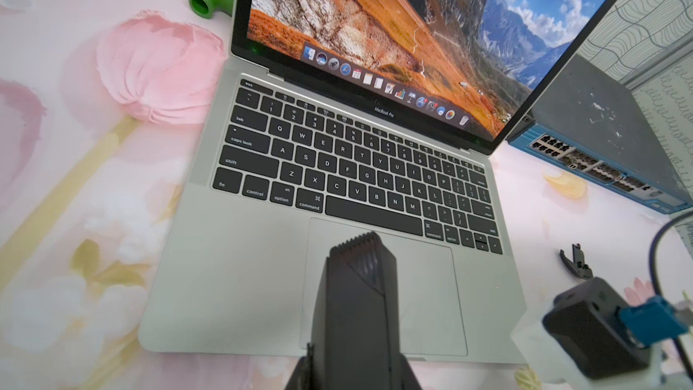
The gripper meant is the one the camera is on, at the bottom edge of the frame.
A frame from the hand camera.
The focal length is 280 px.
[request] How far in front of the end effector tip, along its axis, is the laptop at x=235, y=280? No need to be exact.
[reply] Around 7 cm forward.
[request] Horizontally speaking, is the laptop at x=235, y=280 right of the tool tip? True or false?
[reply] false
